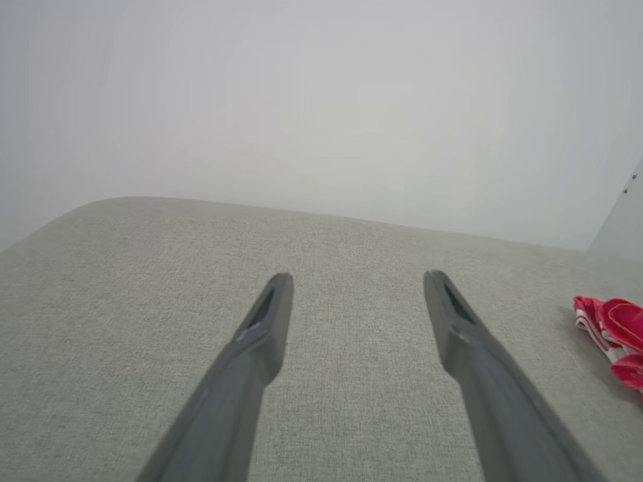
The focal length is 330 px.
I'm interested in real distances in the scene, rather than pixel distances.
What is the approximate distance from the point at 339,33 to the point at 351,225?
0.329 metres

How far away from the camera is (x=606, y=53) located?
537 millimetres

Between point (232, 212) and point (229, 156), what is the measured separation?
0.204 metres

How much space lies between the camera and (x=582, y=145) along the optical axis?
2.067 feet

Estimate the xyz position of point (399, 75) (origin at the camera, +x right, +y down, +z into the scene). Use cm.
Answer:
(13.9, -29.8, 57.0)

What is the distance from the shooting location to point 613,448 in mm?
216

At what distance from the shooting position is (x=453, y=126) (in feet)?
2.016

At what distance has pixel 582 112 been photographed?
0.596 metres

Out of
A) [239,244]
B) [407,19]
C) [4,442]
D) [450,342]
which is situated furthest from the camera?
[407,19]

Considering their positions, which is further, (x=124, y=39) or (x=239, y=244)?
(x=124, y=39)

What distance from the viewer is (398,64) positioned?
56.0 cm

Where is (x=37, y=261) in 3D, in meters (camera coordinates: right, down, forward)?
(-0.288, 0.021, 0.361)

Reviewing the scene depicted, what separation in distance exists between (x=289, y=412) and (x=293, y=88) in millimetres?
528

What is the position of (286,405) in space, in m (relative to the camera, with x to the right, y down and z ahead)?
(-0.023, 0.111, 0.230)

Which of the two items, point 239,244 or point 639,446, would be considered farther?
point 239,244

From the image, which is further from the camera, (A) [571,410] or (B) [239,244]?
(B) [239,244]

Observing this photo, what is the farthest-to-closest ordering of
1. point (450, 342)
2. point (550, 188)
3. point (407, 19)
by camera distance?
1. point (550, 188)
2. point (407, 19)
3. point (450, 342)

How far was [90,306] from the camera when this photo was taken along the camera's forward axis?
0.300 metres

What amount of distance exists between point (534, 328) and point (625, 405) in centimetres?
9.2

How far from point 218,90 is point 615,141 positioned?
0.815 meters

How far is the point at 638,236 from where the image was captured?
2.178 feet

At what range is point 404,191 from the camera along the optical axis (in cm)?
68.3

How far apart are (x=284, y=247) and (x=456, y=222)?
0.472 meters
